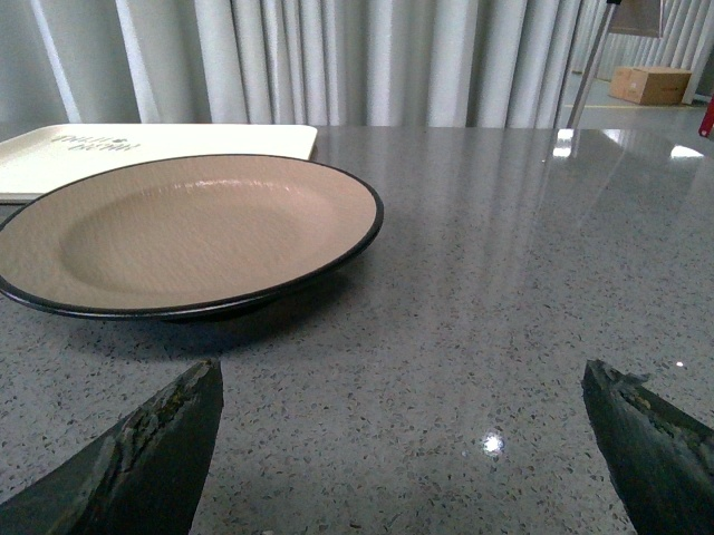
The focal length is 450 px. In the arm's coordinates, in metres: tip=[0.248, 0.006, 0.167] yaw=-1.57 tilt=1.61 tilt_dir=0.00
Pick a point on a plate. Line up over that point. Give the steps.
Plate: pixel (174, 239)
Going straight down, the gripper lands: below the picture
Error right in the picture ≈ -0.134 m
Error up in the picture ≈ 0.200 m
Picture right, in the arm's axes = (cos(yaw), sin(yaw)) = (cos(-1.57), sin(-1.57)) = (0.001, -1.000)
Picture up, in the arm's axes = (-sin(yaw), cos(yaw)) = (1.000, 0.001)
Move = error right × picture right + error up × picture up = -0.134 × (0.001, -1.000) + 0.200 × (1.000, 0.001) = (0.200, 0.134) m
Target = tip + move = (0.248, 0.006) + (0.200, 0.134) = (0.448, 0.140) m
Length of the move = √(0.200² + 0.134²) = 0.241 m
Lined up to begin with (within 0.02 m)? 0.241 ≥ 0.02, so no
